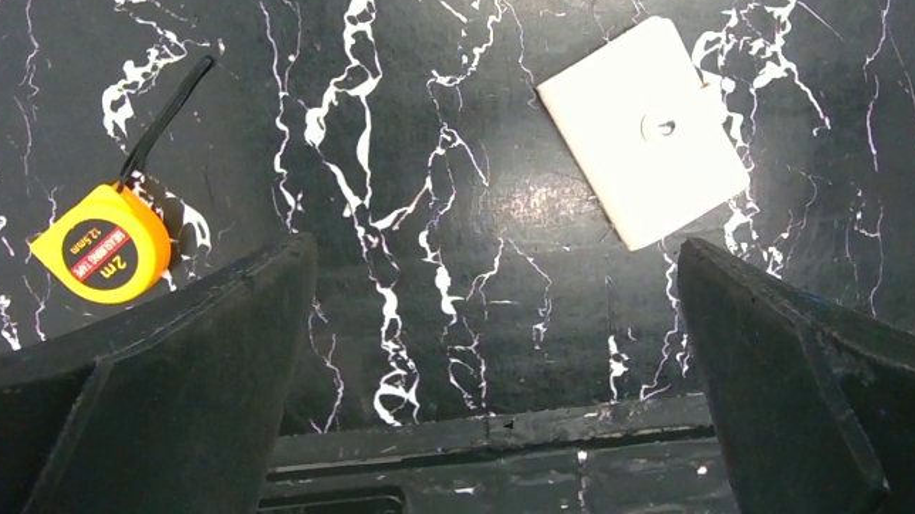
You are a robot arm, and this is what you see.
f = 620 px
> Is 20 inches more than the distance from the fingertips to the yellow tape measure at (x=101, y=247)?
Yep
